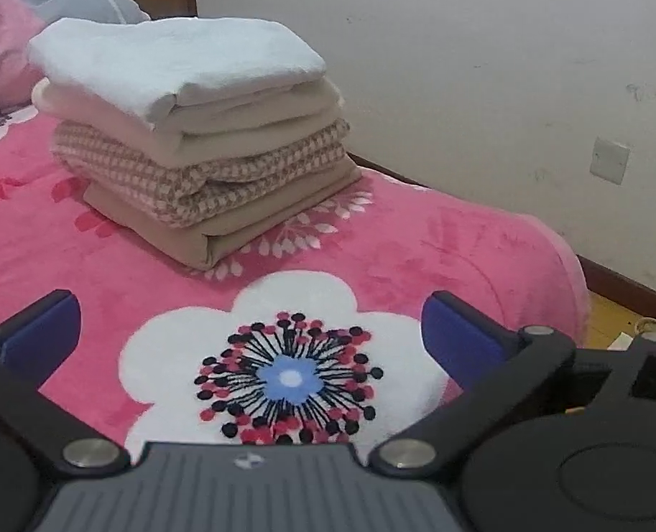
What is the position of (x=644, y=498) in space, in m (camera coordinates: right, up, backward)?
(0.038, -0.029, -0.051)

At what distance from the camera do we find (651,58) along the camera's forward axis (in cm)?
88.3

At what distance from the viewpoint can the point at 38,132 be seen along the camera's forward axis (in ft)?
2.502

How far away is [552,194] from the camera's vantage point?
3.989ft

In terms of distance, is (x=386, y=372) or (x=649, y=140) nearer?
(x=386, y=372)

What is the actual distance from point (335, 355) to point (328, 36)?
137.7 cm

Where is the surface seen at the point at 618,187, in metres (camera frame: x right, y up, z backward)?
(0.654, 0.145, -1.071)

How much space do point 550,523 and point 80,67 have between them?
0.456 meters

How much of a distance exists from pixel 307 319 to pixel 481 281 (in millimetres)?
152

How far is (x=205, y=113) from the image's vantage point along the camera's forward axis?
399 millimetres

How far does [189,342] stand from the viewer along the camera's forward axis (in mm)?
395

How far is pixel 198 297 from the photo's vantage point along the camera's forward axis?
0.440m

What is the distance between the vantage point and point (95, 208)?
57.3cm

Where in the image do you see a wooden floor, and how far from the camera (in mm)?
(611,317), 1161 mm

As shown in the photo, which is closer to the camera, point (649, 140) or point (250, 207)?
point (250, 207)

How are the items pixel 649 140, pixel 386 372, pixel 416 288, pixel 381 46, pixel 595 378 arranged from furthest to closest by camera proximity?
pixel 381 46, pixel 649 140, pixel 416 288, pixel 386 372, pixel 595 378

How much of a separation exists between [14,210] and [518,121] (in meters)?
1.085

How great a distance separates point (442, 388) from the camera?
0.382m
